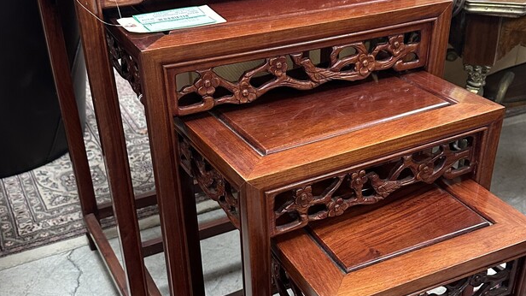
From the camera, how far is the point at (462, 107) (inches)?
Maybe 45.9in.
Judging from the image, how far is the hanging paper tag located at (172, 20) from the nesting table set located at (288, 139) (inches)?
They're about 8.1in apart.
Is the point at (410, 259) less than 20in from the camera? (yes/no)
no
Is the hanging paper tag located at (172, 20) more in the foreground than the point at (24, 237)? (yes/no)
yes
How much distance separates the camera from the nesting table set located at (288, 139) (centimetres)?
The camera is 110.5cm from the nesting table set located at (288, 139).
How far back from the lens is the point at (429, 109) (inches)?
Approximately 45.8in.
